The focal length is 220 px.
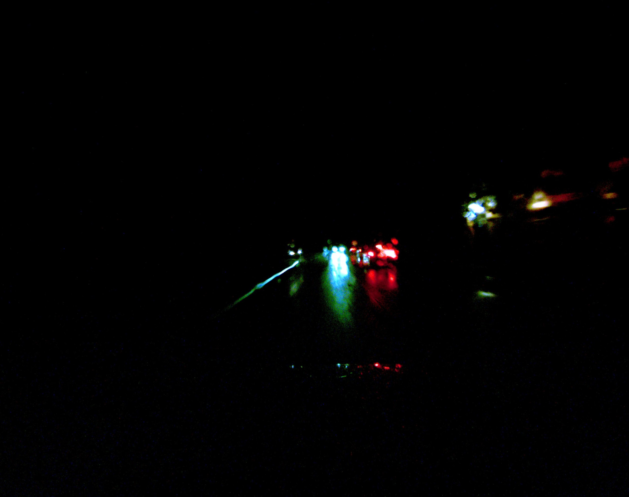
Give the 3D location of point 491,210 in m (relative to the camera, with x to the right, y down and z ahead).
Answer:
(15.06, -3.50, 18.91)

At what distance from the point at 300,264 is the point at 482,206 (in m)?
18.9

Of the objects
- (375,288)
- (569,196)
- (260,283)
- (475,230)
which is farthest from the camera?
(475,230)

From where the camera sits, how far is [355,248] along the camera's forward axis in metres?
34.4

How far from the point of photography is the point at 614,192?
14.8 meters

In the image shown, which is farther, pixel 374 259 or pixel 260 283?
pixel 374 259

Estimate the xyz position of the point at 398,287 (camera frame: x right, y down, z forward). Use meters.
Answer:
(3.15, 1.38, 8.40)

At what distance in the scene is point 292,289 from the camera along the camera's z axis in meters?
9.02

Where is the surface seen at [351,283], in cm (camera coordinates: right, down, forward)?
(155, 143, 969)

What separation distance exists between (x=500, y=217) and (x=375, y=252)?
35.6 feet

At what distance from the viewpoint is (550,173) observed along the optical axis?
634 inches

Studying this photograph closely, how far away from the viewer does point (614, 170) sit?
14.9m

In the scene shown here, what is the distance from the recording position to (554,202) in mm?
16069

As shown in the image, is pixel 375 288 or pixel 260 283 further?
pixel 260 283

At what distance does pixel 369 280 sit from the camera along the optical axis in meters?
10.3

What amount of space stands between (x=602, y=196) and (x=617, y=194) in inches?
27.6

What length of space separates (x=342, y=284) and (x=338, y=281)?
1011 mm

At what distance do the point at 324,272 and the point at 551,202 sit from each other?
17405 mm

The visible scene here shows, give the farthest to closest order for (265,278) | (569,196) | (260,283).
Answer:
1. (569,196)
2. (265,278)
3. (260,283)

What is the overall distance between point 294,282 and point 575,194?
2044cm

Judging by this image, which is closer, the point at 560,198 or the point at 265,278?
the point at 265,278

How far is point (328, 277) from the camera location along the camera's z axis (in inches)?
460

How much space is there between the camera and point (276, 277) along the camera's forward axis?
13.0 m
